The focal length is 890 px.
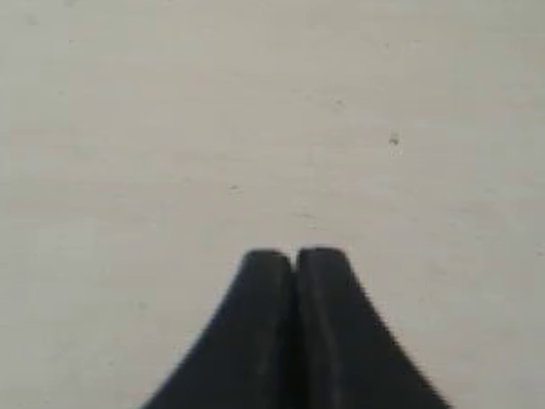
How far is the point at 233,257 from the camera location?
366 mm

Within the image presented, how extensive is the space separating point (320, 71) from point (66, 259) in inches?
6.65

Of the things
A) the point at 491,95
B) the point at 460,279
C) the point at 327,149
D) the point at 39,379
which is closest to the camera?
the point at 39,379

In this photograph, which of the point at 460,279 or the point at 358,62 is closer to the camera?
the point at 460,279

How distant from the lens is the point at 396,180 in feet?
1.312

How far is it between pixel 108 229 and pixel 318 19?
192 mm

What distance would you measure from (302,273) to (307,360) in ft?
0.056

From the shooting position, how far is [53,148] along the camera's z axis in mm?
414

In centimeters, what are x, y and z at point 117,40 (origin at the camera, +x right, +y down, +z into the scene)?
(-8.4, -8.8, 47.9)

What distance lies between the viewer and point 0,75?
454 mm

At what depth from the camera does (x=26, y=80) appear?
1.477 ft

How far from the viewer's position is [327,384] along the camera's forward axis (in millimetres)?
87

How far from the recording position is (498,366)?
0.330 meters

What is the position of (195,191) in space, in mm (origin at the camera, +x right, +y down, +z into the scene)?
(-34, -6, 394)

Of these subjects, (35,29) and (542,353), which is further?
(35,29)

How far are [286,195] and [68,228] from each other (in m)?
0.092

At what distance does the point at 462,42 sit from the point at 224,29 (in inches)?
5.18

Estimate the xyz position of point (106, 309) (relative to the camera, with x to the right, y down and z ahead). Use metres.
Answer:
(-0.062, 0.039, 0.347)

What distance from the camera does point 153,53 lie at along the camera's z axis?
471 mm

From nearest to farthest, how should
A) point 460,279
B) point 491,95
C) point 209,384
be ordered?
point 209,384 → point 460,279 → point 491,95

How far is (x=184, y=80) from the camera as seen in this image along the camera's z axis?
0.452 metres

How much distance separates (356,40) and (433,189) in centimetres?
12.2

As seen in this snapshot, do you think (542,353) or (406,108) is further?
(406,108)
